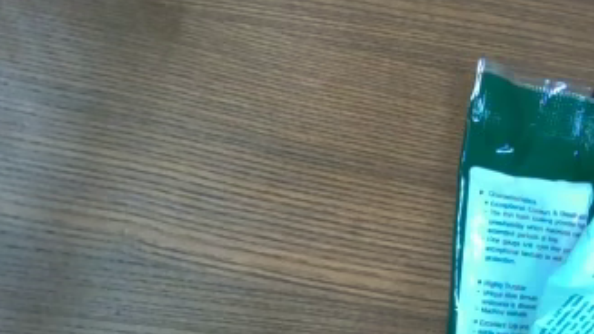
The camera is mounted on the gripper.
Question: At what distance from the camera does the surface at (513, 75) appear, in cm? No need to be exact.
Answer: 25 cm

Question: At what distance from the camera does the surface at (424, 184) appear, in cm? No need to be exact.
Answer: 24 cm

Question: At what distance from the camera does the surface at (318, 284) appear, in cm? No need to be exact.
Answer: 23 cm

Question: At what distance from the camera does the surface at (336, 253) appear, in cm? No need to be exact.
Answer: 23 cm

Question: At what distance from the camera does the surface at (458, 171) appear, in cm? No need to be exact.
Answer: 24 cm

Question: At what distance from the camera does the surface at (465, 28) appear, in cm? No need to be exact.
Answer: 25 cm

